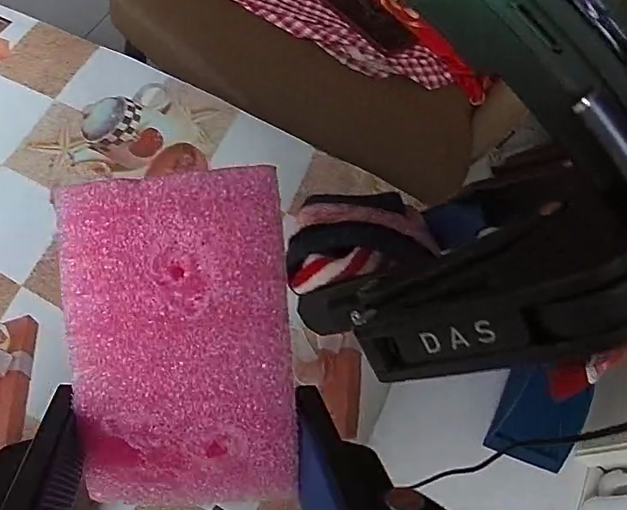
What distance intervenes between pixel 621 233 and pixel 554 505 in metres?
1.181

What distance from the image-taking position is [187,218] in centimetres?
10.2

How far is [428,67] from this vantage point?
2.097ft

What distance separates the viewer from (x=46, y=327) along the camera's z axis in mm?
283

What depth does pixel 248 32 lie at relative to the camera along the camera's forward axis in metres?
0.575

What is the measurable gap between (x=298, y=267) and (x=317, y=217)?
21 millimetres

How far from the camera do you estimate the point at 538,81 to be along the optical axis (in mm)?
98

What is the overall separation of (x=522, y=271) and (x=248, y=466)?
74mm

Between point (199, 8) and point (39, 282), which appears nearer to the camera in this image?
point (39, 282)

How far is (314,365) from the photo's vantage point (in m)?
0.327

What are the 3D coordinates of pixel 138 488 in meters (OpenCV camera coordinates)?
(-0.034, 0.049, 0.098)

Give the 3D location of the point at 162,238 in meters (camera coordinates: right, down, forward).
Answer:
(-0.030, -0.003, 0.101)

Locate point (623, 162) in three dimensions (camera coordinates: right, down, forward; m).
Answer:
(0.065, -0.018, 0.094)

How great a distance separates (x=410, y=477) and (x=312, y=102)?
2.331 ft

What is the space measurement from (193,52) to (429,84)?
0.293m

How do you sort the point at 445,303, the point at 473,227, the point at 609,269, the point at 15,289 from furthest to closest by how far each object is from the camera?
the point at 15,289 > the point at 473,227 > the point at 445,303 > the point at 609,269

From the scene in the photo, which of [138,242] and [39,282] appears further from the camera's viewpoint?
[39,282]

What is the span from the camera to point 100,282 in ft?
0.322

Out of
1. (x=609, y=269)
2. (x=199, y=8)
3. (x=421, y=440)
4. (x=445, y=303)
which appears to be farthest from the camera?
(x=421, y=440)

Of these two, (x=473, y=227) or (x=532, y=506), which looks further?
(x=532, y=506)

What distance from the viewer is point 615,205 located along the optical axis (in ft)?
0.332

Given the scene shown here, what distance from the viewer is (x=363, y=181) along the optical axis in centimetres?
39.7
